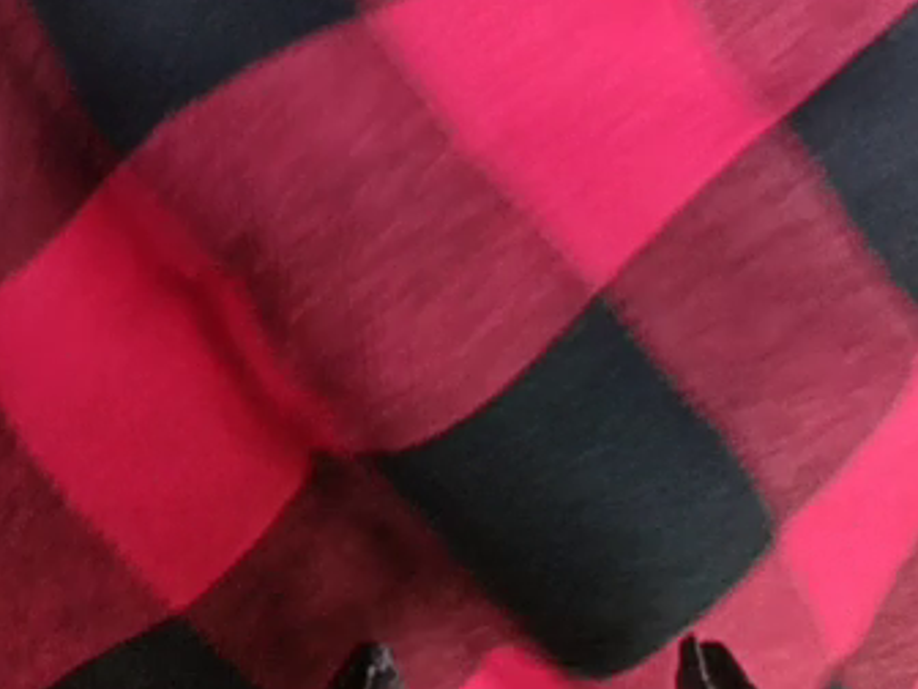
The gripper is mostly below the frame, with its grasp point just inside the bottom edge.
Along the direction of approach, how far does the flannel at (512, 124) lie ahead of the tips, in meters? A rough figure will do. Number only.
0.04
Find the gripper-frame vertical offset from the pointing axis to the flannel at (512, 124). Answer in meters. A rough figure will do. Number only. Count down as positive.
-0.05
